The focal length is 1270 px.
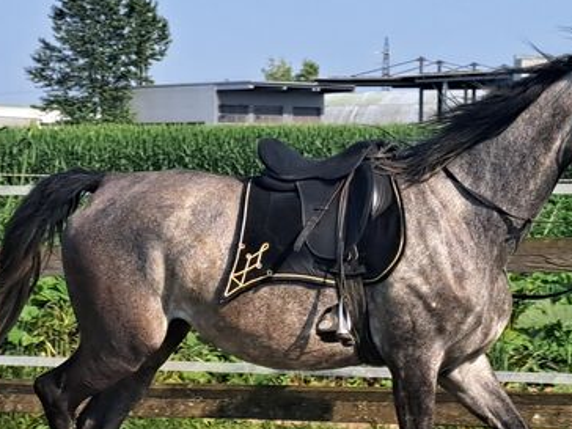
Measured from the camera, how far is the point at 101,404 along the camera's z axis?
636 cm

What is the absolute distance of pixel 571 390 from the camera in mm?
8071

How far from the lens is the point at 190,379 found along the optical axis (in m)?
8.50

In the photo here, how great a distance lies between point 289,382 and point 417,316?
2947 mm

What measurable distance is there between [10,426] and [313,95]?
47502 millimetres

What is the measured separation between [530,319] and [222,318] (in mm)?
3162

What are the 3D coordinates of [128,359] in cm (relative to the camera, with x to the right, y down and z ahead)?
(-75, 68, 598)

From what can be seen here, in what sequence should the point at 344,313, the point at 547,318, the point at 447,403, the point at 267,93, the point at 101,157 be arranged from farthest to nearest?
the point at 267,93 → the point at 101,157 → the point at 547,318 → the point at 447,403 → the point at 344,313

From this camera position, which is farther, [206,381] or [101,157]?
[101,157]

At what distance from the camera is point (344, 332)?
224 inches

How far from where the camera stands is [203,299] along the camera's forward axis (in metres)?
5.92

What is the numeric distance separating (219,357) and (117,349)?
2973mm

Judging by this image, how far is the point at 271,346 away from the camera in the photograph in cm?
587

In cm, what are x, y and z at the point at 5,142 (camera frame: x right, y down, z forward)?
(-470, -121, 2130)

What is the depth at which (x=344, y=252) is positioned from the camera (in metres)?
5.72

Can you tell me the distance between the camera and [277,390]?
7.08 m

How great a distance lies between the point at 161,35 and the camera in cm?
6167

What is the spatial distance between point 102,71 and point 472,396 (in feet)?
176

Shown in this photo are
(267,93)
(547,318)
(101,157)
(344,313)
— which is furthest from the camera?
(267,93)

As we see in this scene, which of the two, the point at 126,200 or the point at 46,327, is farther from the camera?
the point at 46,327

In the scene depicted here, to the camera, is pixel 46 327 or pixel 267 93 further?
pixel 267 93

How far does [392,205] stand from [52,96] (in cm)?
5436

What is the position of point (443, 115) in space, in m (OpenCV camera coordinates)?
(0.75, -0.47, 6.05)
